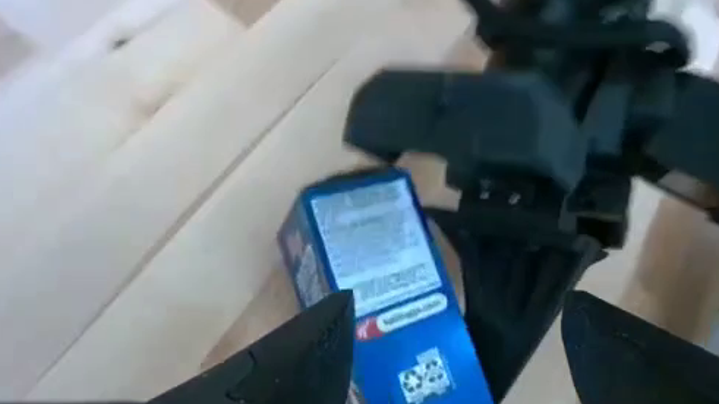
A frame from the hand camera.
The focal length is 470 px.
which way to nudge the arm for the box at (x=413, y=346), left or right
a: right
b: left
b

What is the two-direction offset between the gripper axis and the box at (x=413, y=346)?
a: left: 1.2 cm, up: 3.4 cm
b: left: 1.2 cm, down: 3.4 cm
b

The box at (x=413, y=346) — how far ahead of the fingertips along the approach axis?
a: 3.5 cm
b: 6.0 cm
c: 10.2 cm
a

